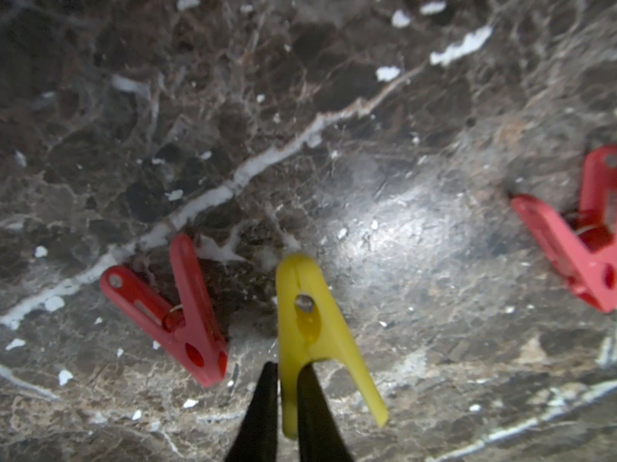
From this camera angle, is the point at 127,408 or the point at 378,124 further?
the point at 127,408

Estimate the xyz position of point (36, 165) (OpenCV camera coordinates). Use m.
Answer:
(-0.088, -0.020, 0.075)

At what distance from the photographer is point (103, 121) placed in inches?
2.89

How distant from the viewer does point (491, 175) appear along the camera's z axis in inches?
3.76

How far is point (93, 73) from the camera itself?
6.9cm

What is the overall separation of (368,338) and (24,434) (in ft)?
0.544

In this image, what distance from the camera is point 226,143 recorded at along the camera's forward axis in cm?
8.1

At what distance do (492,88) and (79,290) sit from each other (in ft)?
0.514

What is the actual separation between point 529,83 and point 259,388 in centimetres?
12.1

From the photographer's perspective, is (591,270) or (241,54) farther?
(591,270)

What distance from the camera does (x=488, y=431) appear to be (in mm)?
144

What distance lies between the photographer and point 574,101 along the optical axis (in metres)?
0.090

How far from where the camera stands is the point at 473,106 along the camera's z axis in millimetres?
87

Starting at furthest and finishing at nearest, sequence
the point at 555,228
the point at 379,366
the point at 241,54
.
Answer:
the point at 379,366, the point at 555,228, the point at 241,54

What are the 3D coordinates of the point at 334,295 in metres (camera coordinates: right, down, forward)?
(0.010, 0.023, 0.104)

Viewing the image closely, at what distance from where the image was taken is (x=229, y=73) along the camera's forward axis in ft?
0.243

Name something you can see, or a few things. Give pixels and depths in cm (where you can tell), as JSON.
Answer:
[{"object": "yellow clothespin", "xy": [314, 320]}, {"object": "red clothespin", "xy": [176, 317], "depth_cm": 9.0}]
